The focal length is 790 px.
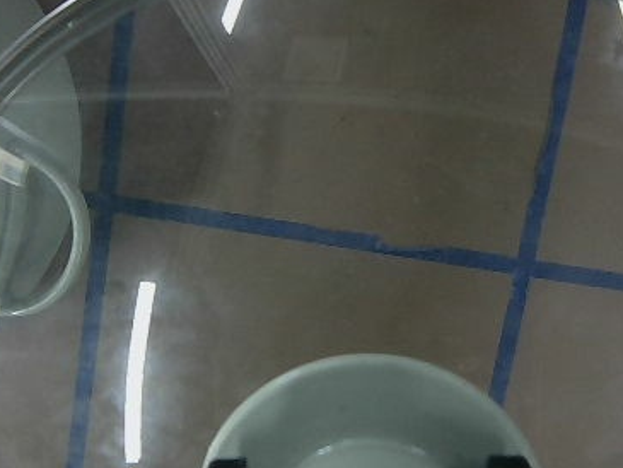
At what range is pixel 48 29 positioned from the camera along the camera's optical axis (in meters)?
0.163

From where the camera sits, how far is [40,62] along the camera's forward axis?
0.168 meters

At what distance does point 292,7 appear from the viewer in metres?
0.172

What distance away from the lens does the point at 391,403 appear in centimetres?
14.1

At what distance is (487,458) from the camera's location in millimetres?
141

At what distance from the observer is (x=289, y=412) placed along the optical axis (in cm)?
14.3

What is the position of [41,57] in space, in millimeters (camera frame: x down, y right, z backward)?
(-38, -58, -167)

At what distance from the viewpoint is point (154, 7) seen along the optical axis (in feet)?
0.546

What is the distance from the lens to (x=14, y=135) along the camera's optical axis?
0.592 feet

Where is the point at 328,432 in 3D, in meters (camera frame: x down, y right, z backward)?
(0.035, 0.003, -0.142)

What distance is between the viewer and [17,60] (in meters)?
0.165
